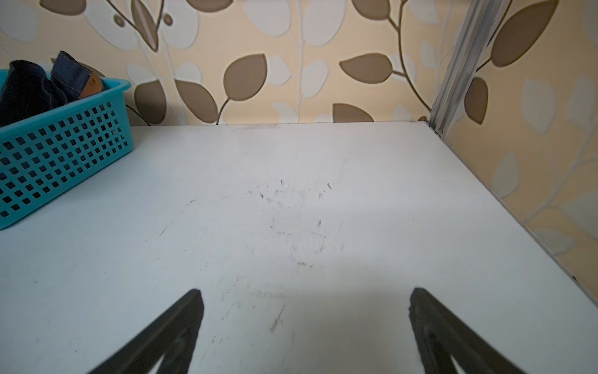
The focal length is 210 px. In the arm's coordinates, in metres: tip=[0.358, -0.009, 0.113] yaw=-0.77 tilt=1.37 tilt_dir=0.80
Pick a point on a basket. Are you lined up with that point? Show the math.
Basket: pixel (59, 146)
Where the gripper would land if lowered vertically: (303, 368)
Error right in the picture ≈ -0.325 m
Error up in the picture ≈ 0.206 m
Picture right, in the arm's axes = (cos(yaw), sin(yaw)) = (cos(-0.77), sin(-0.77)) = (0.718, -0.696)
Picture up, in the arm's axes = (-sin(yaw), cos(yaw)) = (0.696, 0.718)
Move = error right · picture right + error up · picture up = -0.325 · (0.718, -0.696) + 0.206 · (0.696, 0.718) = (-0.090, 0.374) m
Target = tip + move = (0.358, -0.009) + (-0.090, 0.374) = (0.268, 0.365) m
Length of the move = √((-0.090)² + 0.374²) = 0.385 m
Lined up (within 0.02 m)? 0.385 ≥ 0.02, so no
